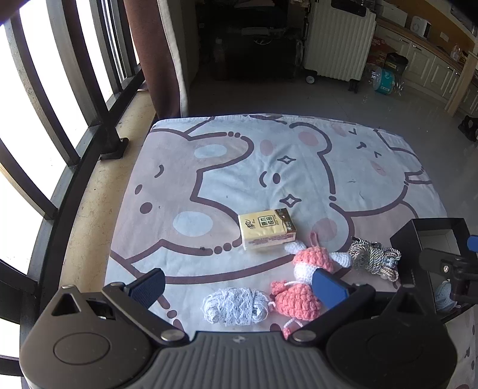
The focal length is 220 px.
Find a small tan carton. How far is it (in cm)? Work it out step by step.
Position in the image: (271, 227)
Endpoints: (241, 232), (293, 224)
Span in pixels = sqrt((293 - 241)^2 + (232 - 224)^2) = 53 px
True span: about 7.4 cm
Depth = focal length * true span / span in pixels = 220 * 7.4 / 53 = 30.7 cm
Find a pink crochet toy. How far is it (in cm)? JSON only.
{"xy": [294, 299], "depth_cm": 24.6}
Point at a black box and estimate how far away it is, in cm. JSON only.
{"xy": [414, 239], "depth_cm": 26.6}
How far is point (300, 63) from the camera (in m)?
0.91
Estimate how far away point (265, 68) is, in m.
0.90
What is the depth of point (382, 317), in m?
0.06
